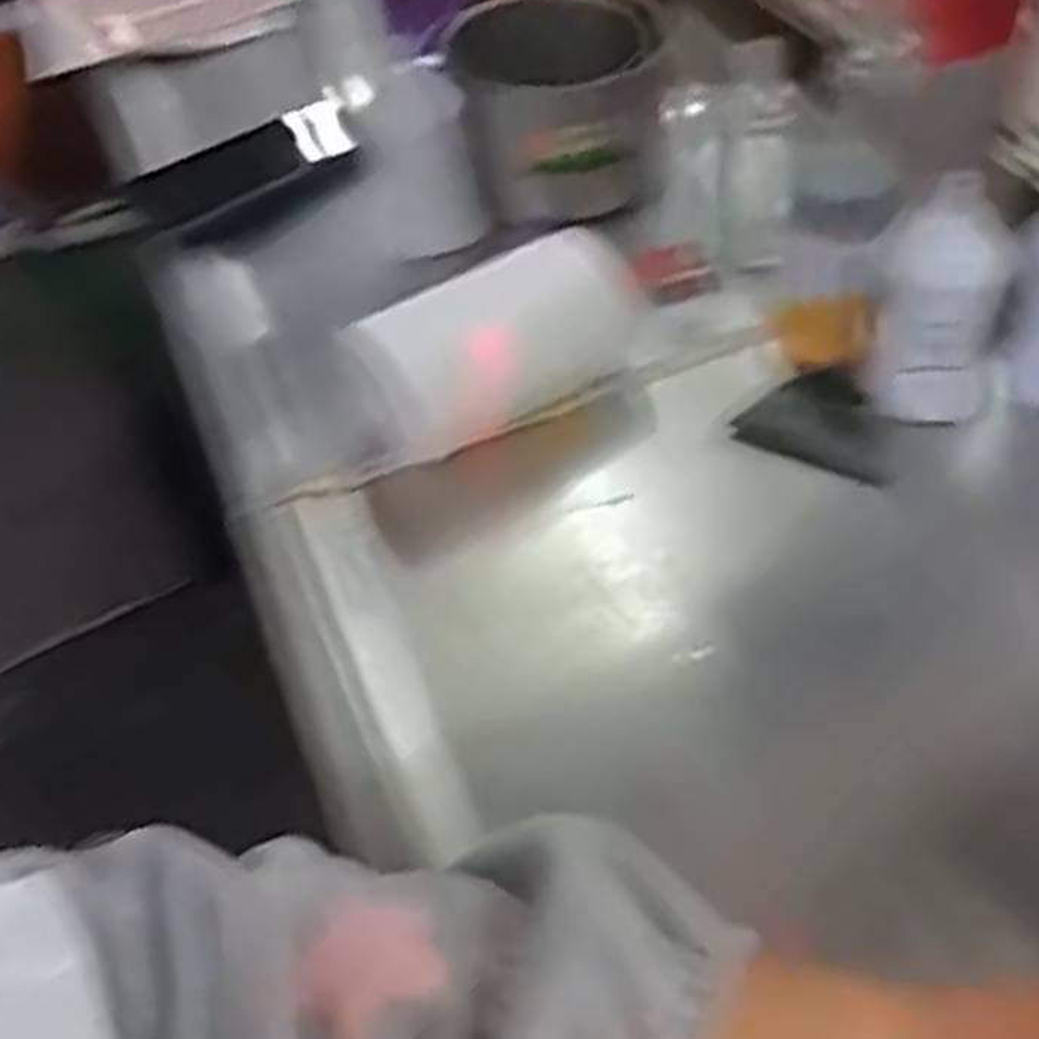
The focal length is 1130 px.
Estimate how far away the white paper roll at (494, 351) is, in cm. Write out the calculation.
Endpoints: (354, 414), (636, 279)
Physical size ≈ 16.3 cm
Apparent size = √((636 − 354)² + (414 − 279)²) = 313 px
Depth = focal length × physical size / apparent size = 1130 × 16.3 / 313 = 58.8 cm
